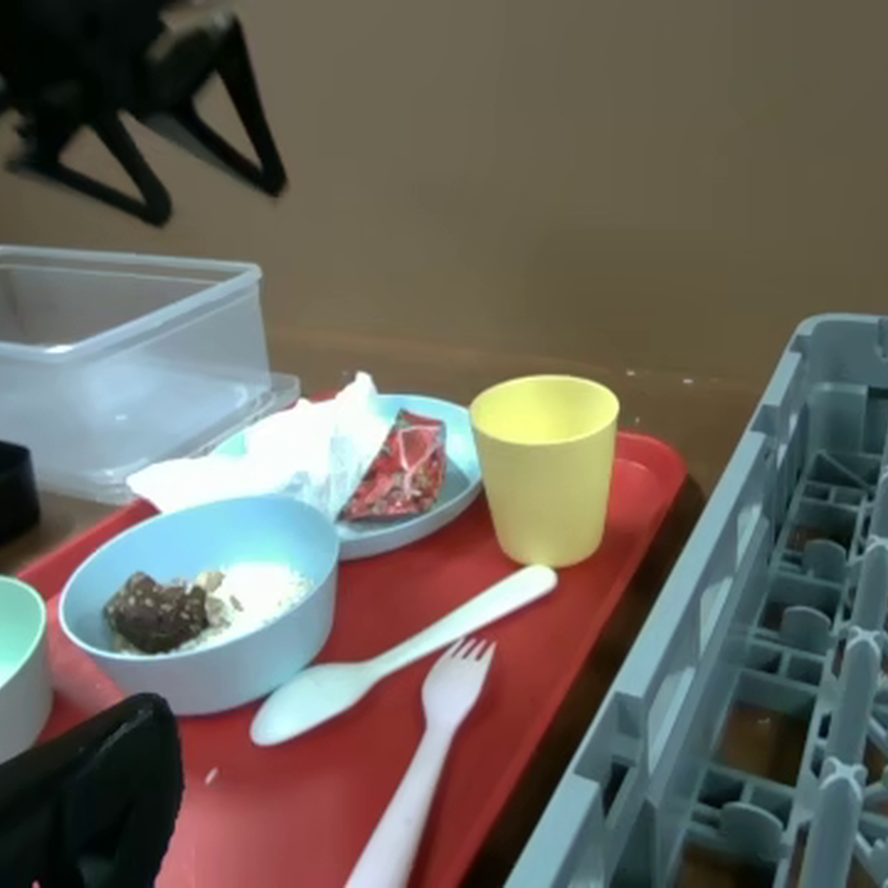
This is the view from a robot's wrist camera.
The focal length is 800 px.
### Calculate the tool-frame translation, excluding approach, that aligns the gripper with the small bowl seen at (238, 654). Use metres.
To line the gripper up with the small bowl seen at (238, 654) in its own frame, it should move 0.132 m left and 0.141 m down.

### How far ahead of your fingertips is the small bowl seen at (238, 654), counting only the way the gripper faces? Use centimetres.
It's 18.4 cm.

